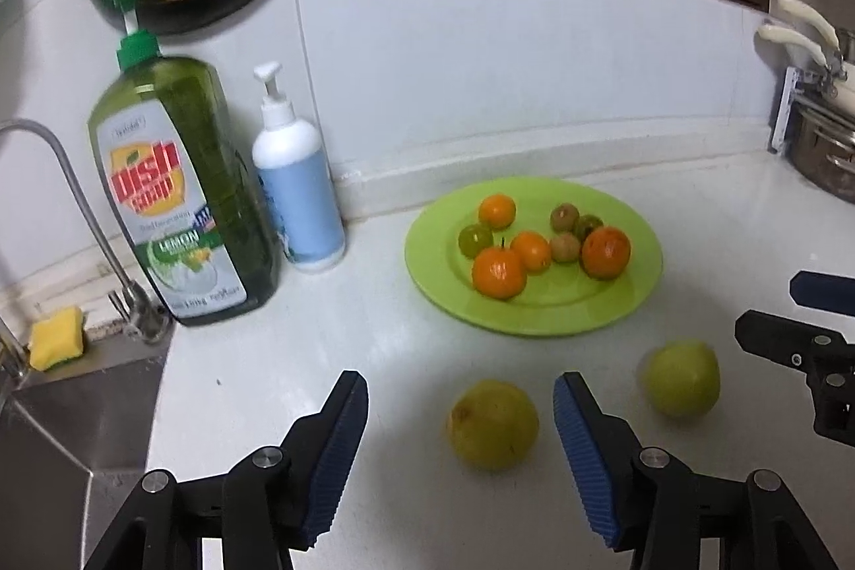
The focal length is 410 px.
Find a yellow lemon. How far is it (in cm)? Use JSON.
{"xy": [493, 426], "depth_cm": 18.4}
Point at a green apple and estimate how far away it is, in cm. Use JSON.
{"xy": [681, 380], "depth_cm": 19.5}
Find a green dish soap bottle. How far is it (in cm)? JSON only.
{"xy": [179, 198], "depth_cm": 23.3}
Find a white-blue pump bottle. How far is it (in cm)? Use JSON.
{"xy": [297, 185], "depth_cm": 29.5}
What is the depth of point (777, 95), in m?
0.50
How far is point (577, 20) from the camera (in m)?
0.36
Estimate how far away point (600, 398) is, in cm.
23.7
